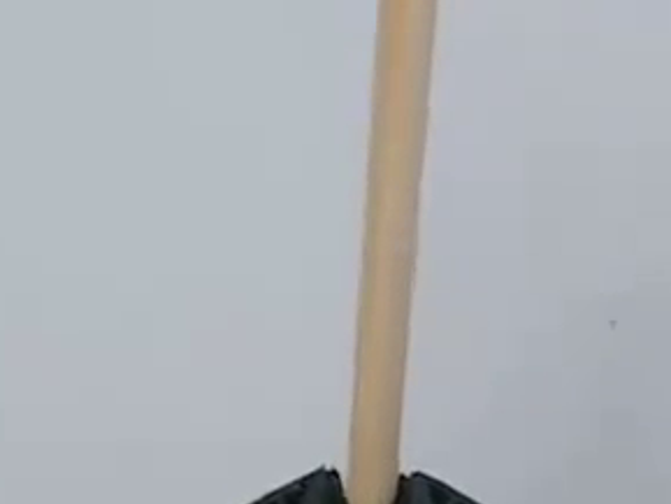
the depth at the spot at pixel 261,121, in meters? roughly 0.343 meters
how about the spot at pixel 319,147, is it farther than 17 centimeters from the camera yes
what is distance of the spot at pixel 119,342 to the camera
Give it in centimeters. roughly 39.6 centimeters
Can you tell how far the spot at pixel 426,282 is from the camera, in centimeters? roughly 36.6 centimeters
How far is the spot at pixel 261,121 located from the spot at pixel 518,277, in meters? roughly 0.102 meters
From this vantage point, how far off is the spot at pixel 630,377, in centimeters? roughly 37.4 centimeters
